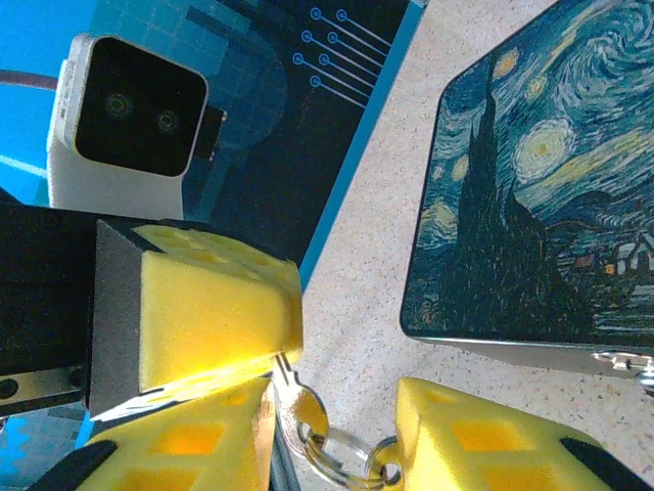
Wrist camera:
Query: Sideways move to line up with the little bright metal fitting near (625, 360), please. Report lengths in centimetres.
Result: 9.7 to the right
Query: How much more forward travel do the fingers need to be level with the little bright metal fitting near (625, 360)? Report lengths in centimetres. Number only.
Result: 3.3
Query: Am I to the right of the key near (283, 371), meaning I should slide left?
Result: yes
